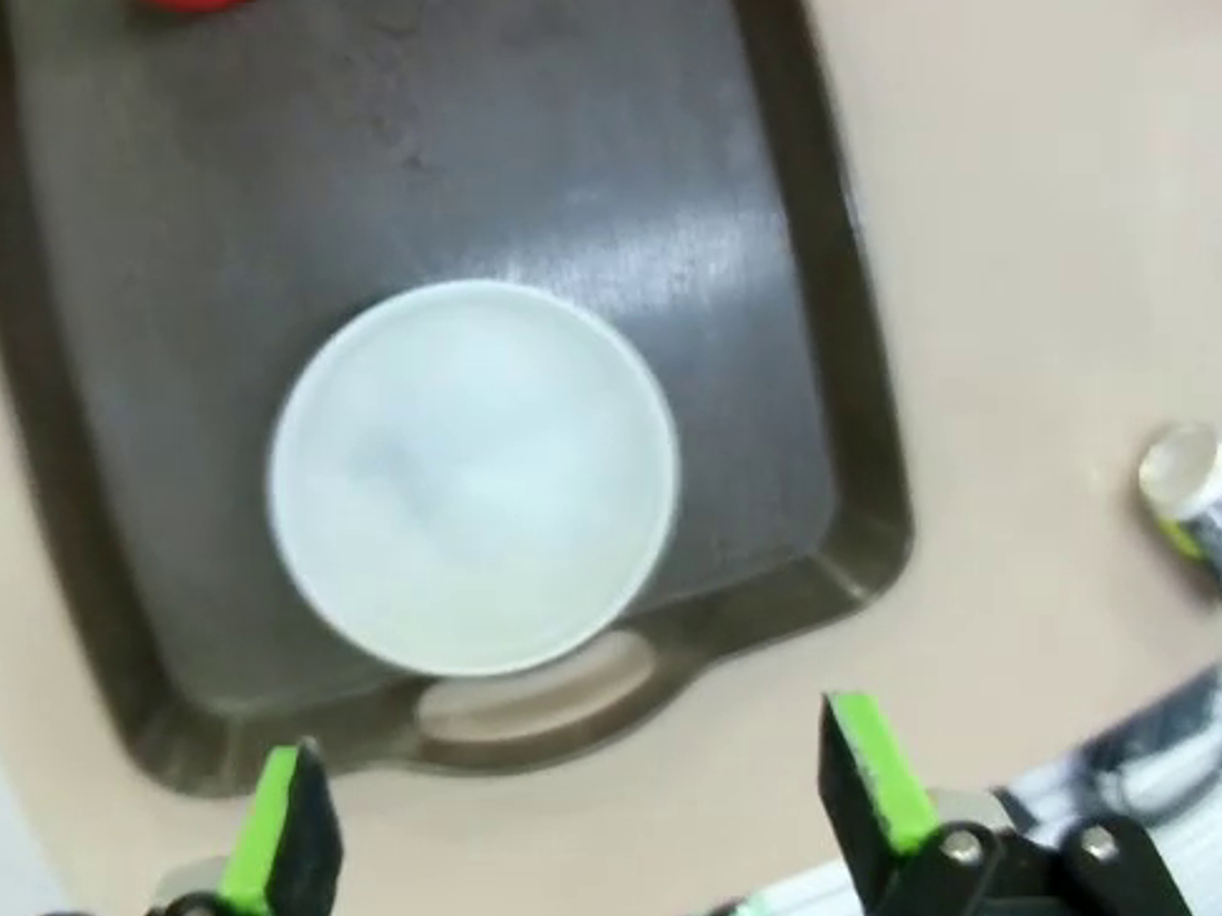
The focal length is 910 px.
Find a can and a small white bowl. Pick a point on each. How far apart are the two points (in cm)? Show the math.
Can: pixel (1203, 488), depth ≈ 30.9 cm
Small white bowl: pixel (472, 480), depth ≈ 29.7 cm
Gap in the image plane ≈ 30.1 cm
Depth gap = 30.9 - 29.7 = 1.2 cm
Total distance = √(gap in the image plane² + depth gap²) = √(30.1² + 1.2²) = 30.1 cm
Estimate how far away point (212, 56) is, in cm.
27.9
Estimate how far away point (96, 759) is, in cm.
29.5
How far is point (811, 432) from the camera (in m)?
0.32
